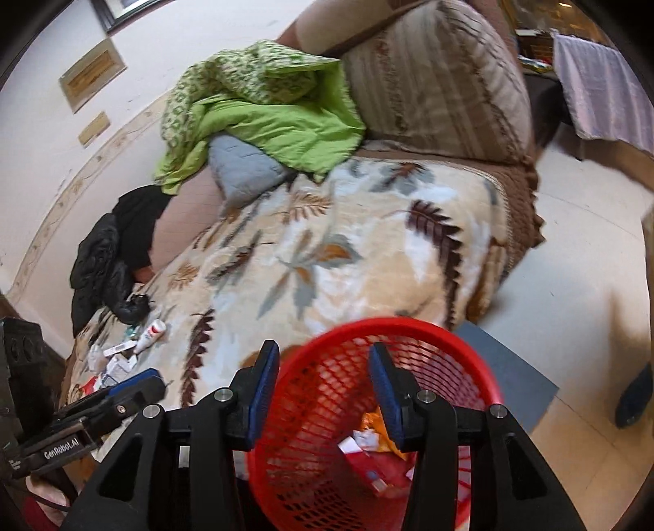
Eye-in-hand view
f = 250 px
straight-line distance the white tube @ 149,331 to the floral blanket @ 368,253 - 42.6cm
straight-line distance the grey mat @ 510,375 to the green quilt @ 266,122 - 81.3cm
straight-line distance the surface at 305,328 to the surface at 330,378 - 6.2cm
straight-line distance the surface at 467,383 to the surface at 419,415 - 13.0cm
straight-line distance the surface at 245,435 to the surface at 500,371 - 35.2cm
nearer the camera, the grey mat @ 510,375 or the white tube @ 149,331 - the grey mat
camera depth of the floral blanket @ 368,253 - 30.6cm
